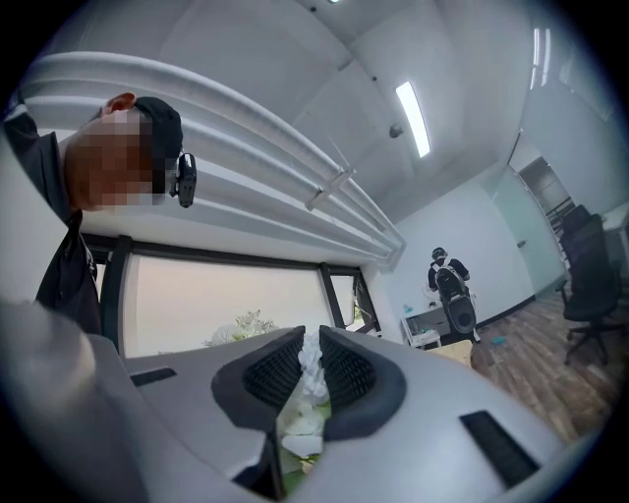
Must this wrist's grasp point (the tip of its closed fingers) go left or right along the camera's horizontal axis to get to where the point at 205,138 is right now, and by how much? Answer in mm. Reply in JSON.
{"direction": "left", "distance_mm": 458}

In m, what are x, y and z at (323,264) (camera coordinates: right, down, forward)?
(0.123, 0.153, 1.615)

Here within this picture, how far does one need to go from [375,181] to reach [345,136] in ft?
3.930

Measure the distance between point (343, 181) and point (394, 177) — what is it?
8.018 ft

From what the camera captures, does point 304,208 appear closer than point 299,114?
Yes

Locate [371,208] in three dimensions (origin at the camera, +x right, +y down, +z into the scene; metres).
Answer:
(0.560, -0.398, 1.321)

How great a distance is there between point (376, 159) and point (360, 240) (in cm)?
146.9

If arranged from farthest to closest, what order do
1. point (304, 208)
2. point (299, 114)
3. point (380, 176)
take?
point (380, 176) → point (299, 114) → point (304, 208)

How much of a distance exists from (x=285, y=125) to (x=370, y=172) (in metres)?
2.284

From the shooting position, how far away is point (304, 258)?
4.625 ft

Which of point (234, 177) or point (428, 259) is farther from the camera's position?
point (428, 259)

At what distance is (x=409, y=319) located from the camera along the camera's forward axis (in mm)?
2000

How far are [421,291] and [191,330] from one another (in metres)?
3.104

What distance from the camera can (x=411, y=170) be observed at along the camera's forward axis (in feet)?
8.026

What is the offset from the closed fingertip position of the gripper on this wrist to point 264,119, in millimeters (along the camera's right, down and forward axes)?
(-195, -612, 387)

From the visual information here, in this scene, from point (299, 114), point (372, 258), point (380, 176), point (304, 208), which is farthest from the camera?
point (380, 176)

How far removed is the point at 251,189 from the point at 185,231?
452 millimetres

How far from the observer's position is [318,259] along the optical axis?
153.4 centimetres

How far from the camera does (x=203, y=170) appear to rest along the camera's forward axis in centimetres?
63.2

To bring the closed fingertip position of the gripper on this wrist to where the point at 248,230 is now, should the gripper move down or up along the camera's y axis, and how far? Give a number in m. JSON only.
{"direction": "up", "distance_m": 0.174}

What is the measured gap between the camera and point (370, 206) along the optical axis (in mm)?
1277

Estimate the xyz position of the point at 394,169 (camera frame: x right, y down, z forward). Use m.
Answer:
(1.529, -1.522, 2.370)

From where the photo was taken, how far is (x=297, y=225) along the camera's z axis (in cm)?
123.5

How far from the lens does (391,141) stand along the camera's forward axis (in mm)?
1847

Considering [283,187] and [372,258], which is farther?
[372,258]

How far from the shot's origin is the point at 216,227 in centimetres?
70.6

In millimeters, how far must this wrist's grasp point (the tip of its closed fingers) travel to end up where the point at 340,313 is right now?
1486
